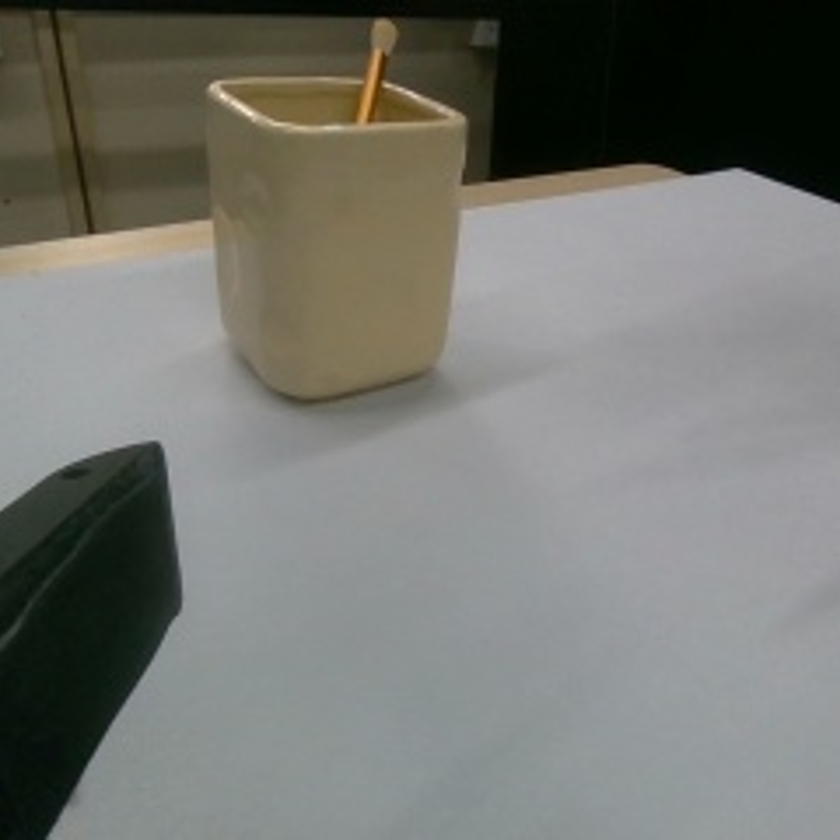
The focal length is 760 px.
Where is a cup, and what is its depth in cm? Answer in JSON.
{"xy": [337, 239], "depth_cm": 26.9}
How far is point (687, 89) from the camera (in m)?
1.319
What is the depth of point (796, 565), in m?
0.256
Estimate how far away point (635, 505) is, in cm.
27.5
